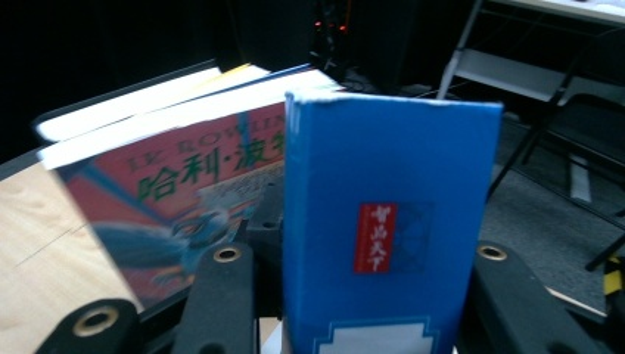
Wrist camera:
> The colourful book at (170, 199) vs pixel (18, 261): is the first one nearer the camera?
yes
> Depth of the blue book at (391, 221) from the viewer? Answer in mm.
The estimated depth of the blue book at (391, 221) from the camera is 57 mm.
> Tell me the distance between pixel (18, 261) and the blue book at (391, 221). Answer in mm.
Measured in 3D, the distance from pixel (18, 261) to the blue book at (391, 221) is 464 mm.
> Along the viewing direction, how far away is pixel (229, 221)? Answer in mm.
The range from the camera to pixel (229, 221) is 249 mm.
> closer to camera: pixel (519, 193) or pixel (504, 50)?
In the comparison between pixel (519, 193) and pixel (504, 50), the closer to the camera is pixel (519, 193).
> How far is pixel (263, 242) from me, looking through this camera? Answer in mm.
Along the camera's viewing axis, pixel (263, 242) is 77 mm out.
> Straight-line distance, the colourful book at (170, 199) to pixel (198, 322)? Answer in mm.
The 3D distance between the colourful book at (170, 199) and pixel (198, 322) comes to 158 mm.
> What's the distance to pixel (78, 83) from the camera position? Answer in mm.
Measured from the camera, pixel (78, 83) is 1080 mm away.
